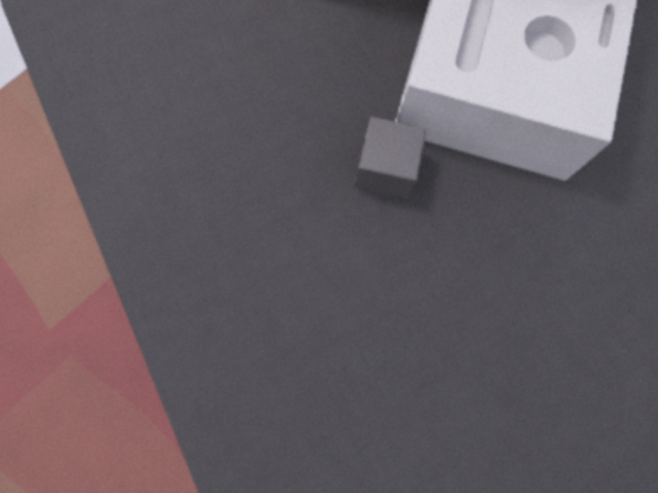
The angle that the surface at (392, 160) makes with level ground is 0°.
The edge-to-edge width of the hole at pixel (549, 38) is 2 cm.
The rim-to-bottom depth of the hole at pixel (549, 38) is 1 cm.
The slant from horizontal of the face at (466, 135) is 90°.
